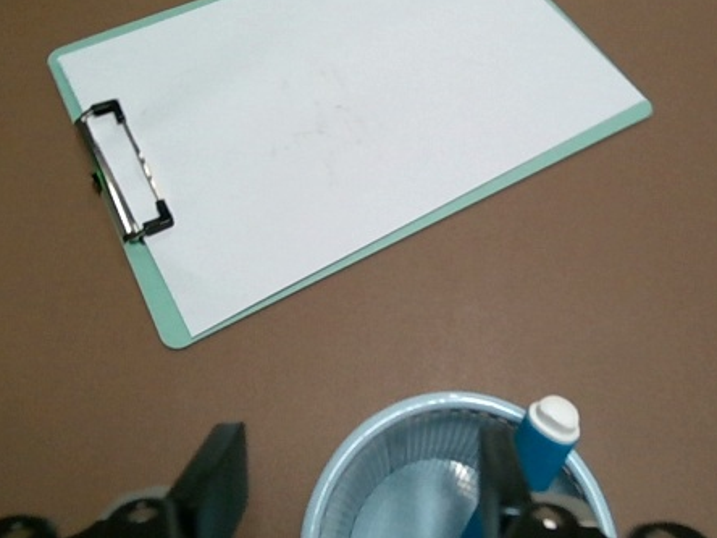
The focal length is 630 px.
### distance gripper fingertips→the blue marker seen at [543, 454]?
~4.6 cm

